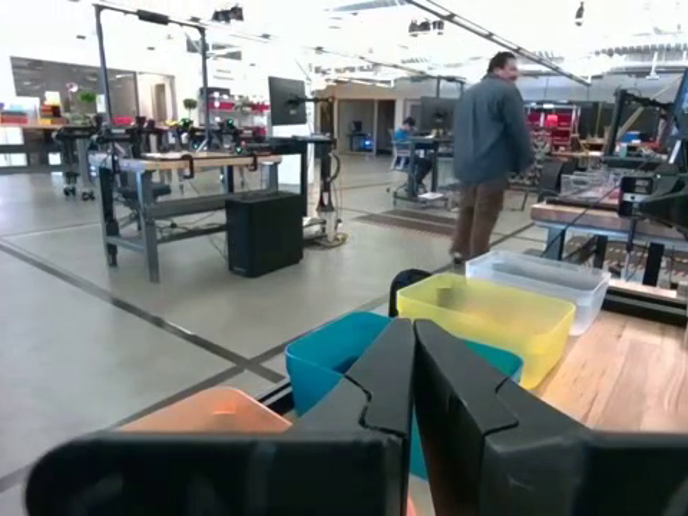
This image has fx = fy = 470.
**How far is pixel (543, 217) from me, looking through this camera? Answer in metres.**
1.683 m, roughly.

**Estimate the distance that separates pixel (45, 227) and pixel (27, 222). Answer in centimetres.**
The distance is about 23.4 cm.

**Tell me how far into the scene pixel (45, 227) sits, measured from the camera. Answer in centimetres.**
The depth is 457.7 cm.

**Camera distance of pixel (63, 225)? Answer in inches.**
About 181.6 in from the camera.

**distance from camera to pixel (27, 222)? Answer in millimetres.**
Roughly 4663 mm from the viewpoint.

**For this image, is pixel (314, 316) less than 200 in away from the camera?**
yes

